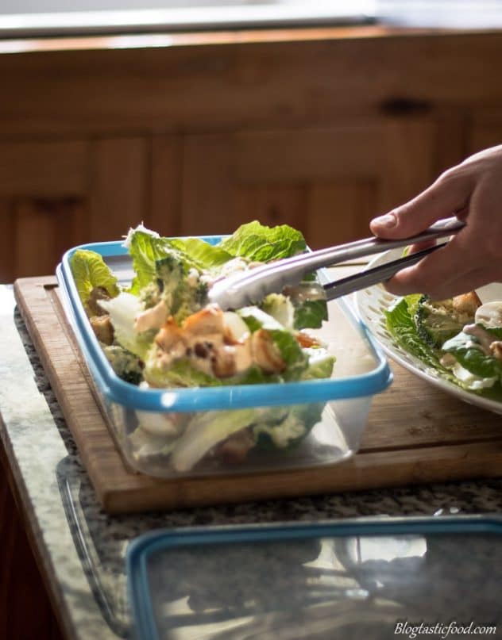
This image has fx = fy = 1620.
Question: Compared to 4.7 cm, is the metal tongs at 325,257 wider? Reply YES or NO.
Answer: NO

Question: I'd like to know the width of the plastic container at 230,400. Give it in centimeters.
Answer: About 17.7 cm.

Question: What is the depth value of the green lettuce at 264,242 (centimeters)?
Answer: Close to 117.4 cm.

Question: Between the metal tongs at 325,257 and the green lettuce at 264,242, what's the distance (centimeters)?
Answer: ~9.5 cm

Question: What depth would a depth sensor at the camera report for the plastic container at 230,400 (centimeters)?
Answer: Somewhere near 99.4 cm.

